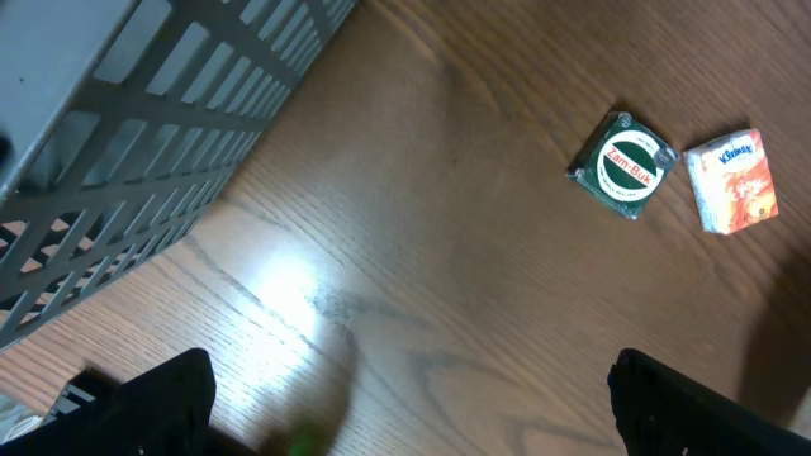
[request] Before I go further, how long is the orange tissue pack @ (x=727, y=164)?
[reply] Approx. 7.5 centimetres.
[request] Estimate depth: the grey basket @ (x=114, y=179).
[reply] Approx. 15.0 centimetres.
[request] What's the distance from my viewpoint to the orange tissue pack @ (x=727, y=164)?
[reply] Approx. 32.1 centimetres.
